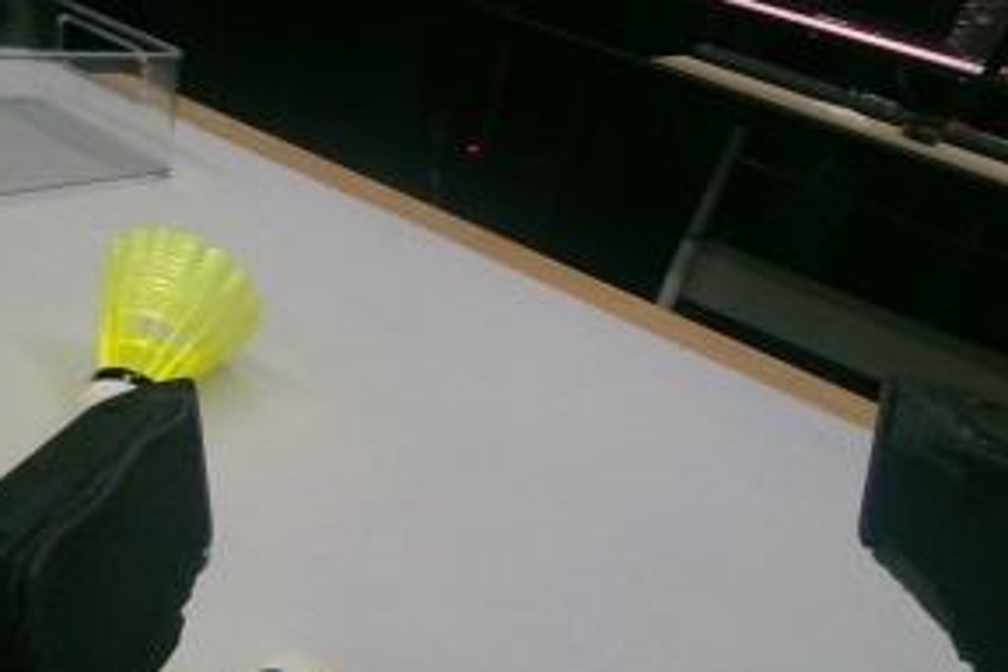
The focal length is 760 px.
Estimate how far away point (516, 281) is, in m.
0.492
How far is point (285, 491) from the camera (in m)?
0.272
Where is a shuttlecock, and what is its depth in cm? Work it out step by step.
Location: (176, 320)
Endpoints: (104, 312), (254, 329)
Size in the image = √((254 − 104)² + (329 − 312)²) = 151 px
Physical size ≈ 5.6 cm
Depth = focal length × physical size / size in the image = 760 × 5.6 / 151 = 28.2 cm
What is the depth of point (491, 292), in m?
0.467
